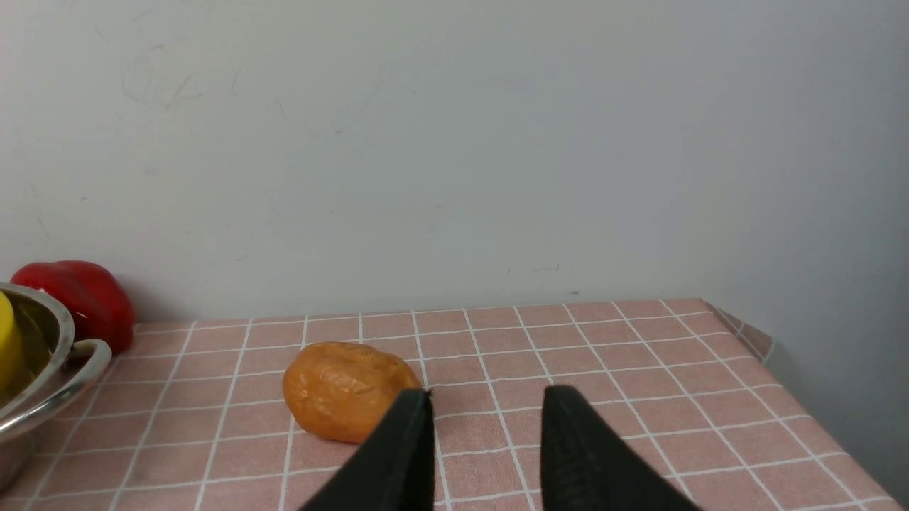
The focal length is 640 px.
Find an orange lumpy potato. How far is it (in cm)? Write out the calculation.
Location: (345, 378)
Edges: (301, 426), (379, 351)
Apparent size = √((379 − 301)² + (426 − 351)²) = 108 px
Actual size ≈ 6.9 cm
Distance from the camera = focal length × actual size / apparent size = 640 × 6.9 / 108 = 40.9 cm
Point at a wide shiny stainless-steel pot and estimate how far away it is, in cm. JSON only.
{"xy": [45, 325], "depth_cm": 45.1}
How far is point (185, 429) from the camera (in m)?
0.447
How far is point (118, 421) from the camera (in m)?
0.455
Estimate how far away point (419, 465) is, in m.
0.093
